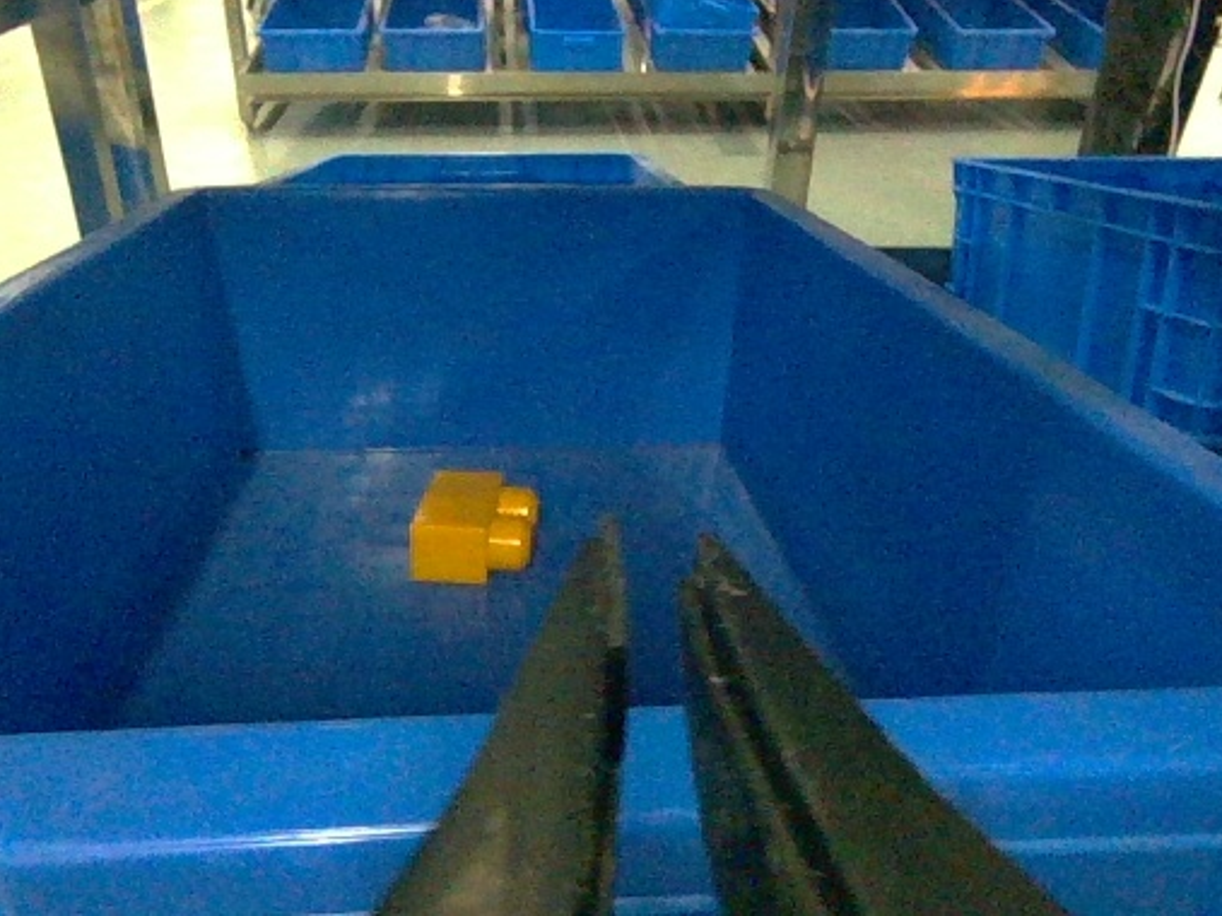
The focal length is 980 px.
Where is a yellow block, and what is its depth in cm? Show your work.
Location: (471, 526)
Opposite edges: (410, 527), (536, 527)
Size in pixels = 536 - 410 = 126 px
Real size ≈ 6.3 cm
Distance from the camera = focal length * real size / size in pixels = 980 * 6.3 / 126 = 49.0 cm
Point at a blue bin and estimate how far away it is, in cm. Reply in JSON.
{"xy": [297, 782], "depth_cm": 13.1}
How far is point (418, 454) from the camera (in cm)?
62.1
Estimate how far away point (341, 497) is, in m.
0.570
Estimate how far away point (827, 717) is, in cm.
7.3
